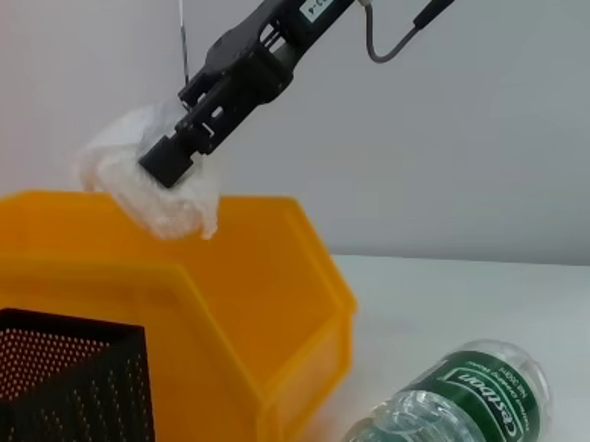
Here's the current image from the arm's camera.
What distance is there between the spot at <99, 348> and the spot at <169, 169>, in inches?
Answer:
It comes to 5.9 inches.
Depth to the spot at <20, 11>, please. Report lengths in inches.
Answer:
That's 25.2 inches.
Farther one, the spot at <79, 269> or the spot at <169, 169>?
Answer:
The spot at <169, 169>, by depth.
